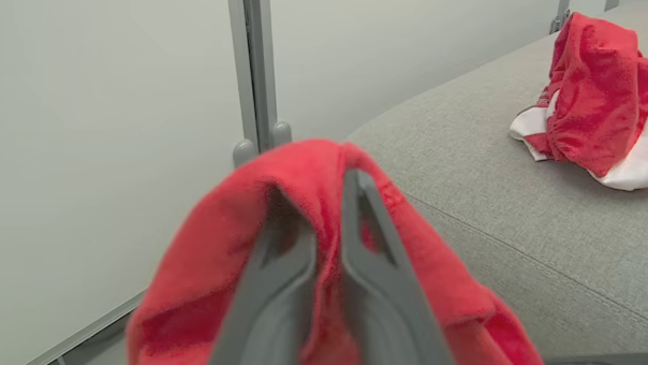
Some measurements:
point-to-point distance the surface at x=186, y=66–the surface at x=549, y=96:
0.46 meters
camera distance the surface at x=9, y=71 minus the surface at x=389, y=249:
0.46 meters
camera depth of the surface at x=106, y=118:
0.64 meters
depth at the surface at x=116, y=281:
0.74 meters
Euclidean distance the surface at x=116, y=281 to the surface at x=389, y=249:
0.74 meters
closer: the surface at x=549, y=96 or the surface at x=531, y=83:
The surface at x=549, y=96
